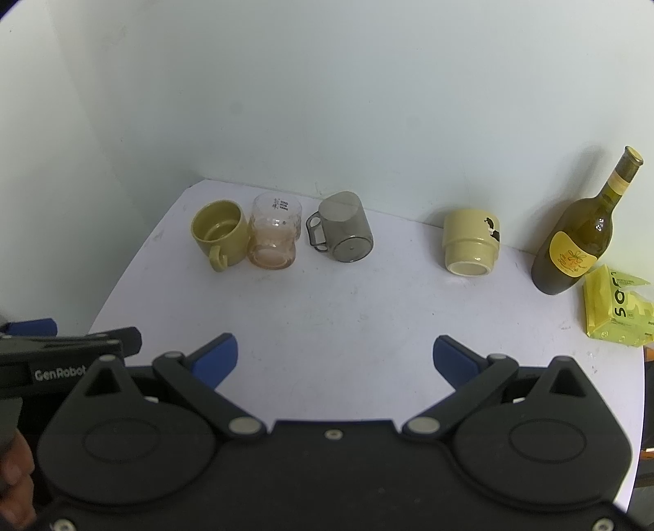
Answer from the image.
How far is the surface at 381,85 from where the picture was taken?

Estimated at 0.328 meters.

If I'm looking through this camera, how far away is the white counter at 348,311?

I'd say 0.417 meters.

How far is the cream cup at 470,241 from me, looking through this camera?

Looks like 0.379 meters.

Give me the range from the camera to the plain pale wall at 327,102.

0.372 meters.

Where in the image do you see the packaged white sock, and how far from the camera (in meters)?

The camera can't see the packaged white sock from here.

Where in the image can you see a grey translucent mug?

346,229

